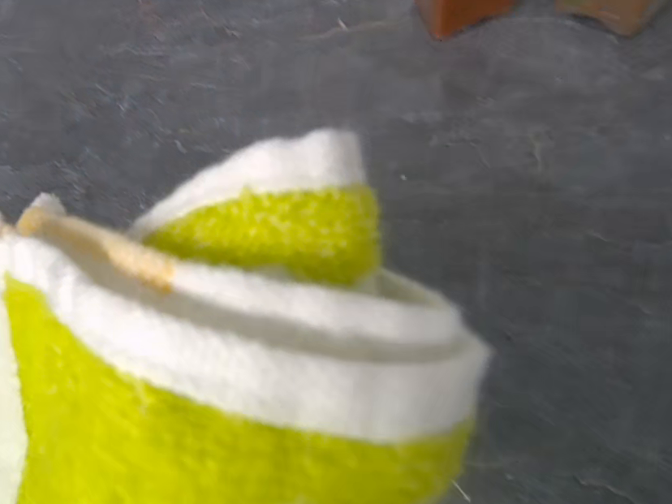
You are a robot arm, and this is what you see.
Measured in 3D, the distance from pixel x=571, y=406 to pixel x=75, y=363 is 0.236 meters.
Of the two, pixel x=571, y=406 and pixel x=75, y=363, the one nearest the camera is pixel x=75, y=363.
Of pixel x=14, y=355 and pixel x=508, y=264, the one nearer the lens is pixel x=14, y=355.
The z-distance from the camera to pixel x=45, y=36 is 0.411 meters.
